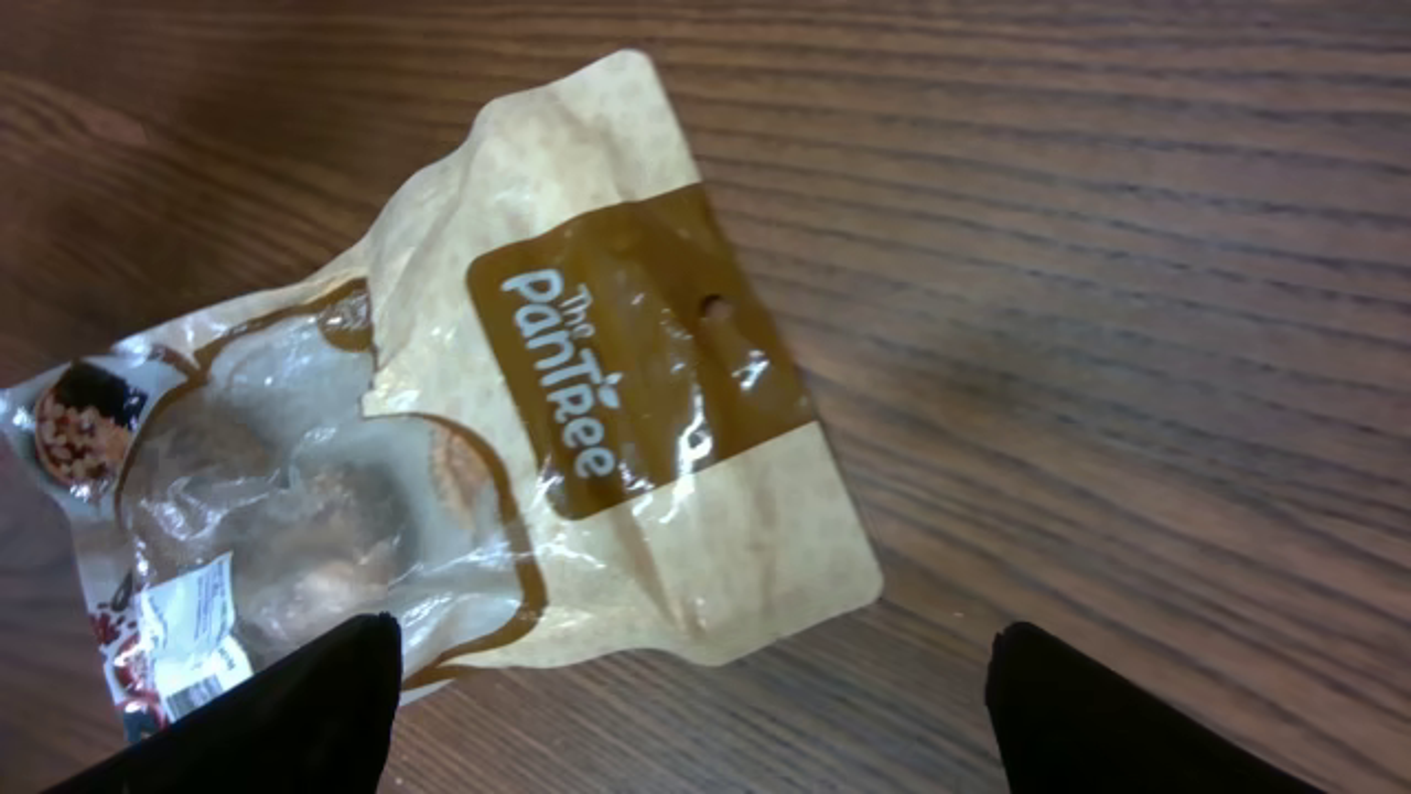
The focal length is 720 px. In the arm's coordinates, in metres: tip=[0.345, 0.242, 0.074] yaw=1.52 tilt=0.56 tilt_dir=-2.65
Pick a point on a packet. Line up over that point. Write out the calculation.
Packet: at (477, 437)
Going straight down, the gripper lands at: (803, 555)
Gap right in the picture ≈ -0.080 m
Gap up in the picture ≈ 0.027 m
Picture right, in the arm's axes = (cos(yaw), sin(yaw)) = (cos(1.52), sin(1.52)) = (0.051, 0.999)
Picture up, in the arm's axes = (-sin(yaw), cos(yaw)) = (-0.999, 0.051)
Move = gap right * picture right + gap up * picture up = -0.080 * (0.051, 0.999) + 0.027 * (-0.999, 0.051) = (-0.031, -0.079) m
New position = tip + move = (0.345, 0.242) + (-0.031, -0.079) = (0.314, 0.163) m
Distance to move = sqrt((-0.031)^2 + (-0.079)^2) = 0.085 m
Lined up to begin with (within 0.02 m)? 0.085 >= 0.02, so no
